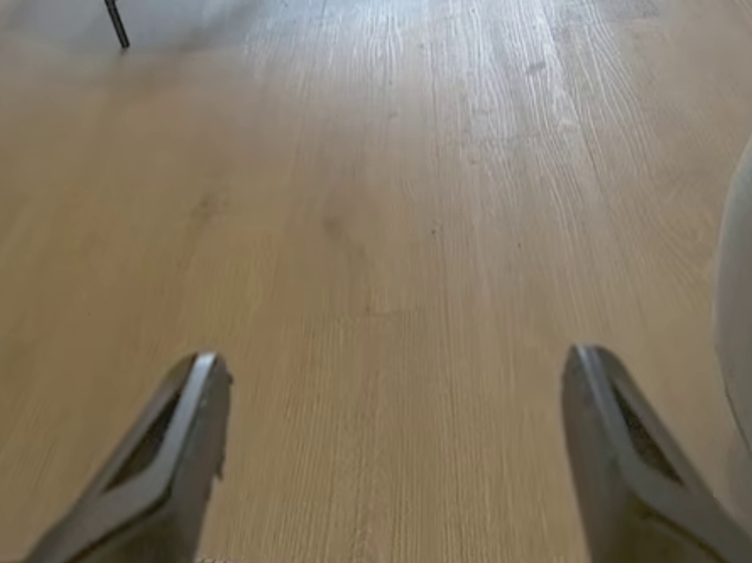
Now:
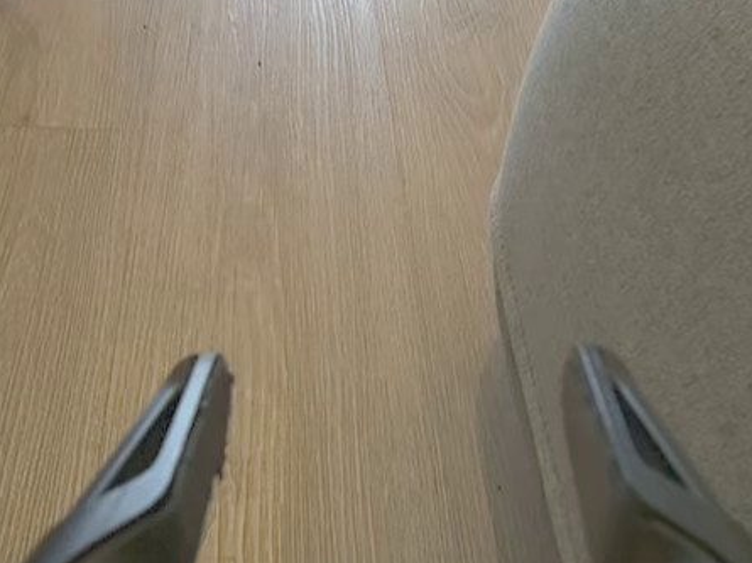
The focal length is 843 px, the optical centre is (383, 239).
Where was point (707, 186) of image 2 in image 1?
out of view
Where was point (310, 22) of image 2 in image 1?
[554, 207]
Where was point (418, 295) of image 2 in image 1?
[674, 405]
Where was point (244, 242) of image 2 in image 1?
[535, 379]
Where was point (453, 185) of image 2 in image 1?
[689, 317]
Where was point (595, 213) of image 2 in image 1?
out of view
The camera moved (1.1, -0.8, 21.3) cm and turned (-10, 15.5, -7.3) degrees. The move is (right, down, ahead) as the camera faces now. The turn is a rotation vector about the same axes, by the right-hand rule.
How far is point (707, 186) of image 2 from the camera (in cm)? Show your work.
Match in image 1: out of view, so can't triangulate
Depth ≈ 22.0 cm
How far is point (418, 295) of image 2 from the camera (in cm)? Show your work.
Match in image 1: (674, 405)
Lens distortion: small
Without the rotation = (674, 405) rotated by (10, -15.5, 7.3) degrees = (420, 270)
Disparity in y = 270 − 295 = -25 px
Pixels from centre = 270 − 239 = 31 px
Depth = (focal length × move down − pixels from centre × move ahead) ÷ disparity = (843 × (-0.8) − 31 × 21.3) ÷ (-25) = (-674.4 − 660.3) ÷ (-25) = -1334.7 ÷ (-25) = 53.4 cm
